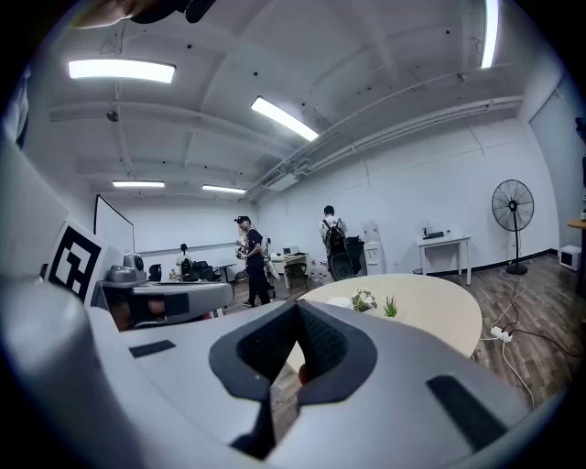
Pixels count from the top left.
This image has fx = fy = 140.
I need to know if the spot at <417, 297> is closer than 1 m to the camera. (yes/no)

Yes

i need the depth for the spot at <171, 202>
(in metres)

2.96 m

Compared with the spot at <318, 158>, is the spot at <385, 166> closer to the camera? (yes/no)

Yes

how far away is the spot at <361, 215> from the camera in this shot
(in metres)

2.72 m

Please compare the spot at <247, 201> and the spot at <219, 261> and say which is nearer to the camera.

The spot at <219, 261>

